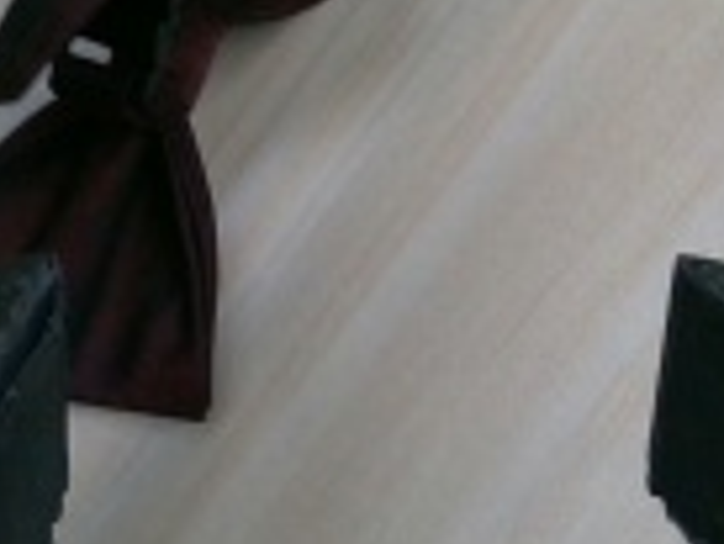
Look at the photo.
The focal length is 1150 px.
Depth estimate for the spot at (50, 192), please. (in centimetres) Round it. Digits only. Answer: 19
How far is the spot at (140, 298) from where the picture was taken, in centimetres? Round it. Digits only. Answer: 19
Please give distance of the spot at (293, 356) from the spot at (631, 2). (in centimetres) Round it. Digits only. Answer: 9
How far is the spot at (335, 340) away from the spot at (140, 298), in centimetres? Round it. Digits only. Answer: 3
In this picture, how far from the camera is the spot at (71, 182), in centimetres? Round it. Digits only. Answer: 19
